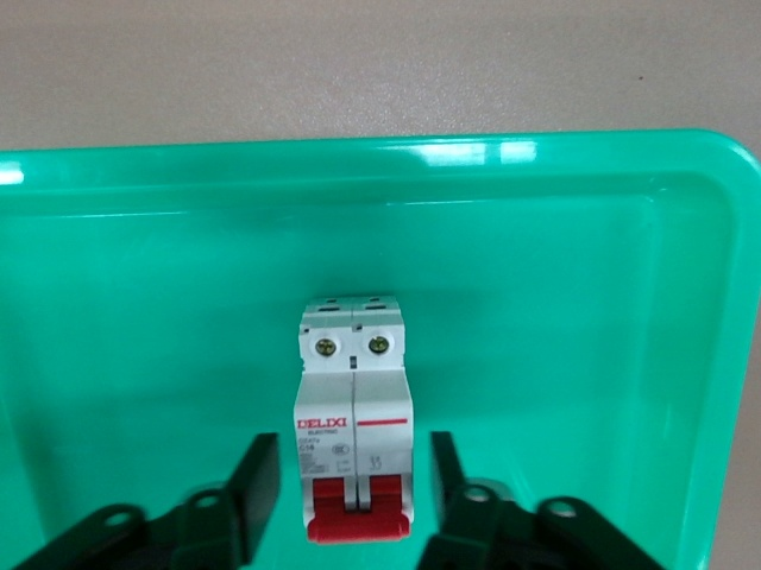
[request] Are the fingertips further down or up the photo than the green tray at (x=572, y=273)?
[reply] down
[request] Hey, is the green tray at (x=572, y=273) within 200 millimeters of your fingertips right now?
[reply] yes
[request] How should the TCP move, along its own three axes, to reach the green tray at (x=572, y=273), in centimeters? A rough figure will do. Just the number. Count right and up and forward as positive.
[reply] (9, 6, 4)
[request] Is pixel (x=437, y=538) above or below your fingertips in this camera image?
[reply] below
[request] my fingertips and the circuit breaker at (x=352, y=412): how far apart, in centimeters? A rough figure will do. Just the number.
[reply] 3
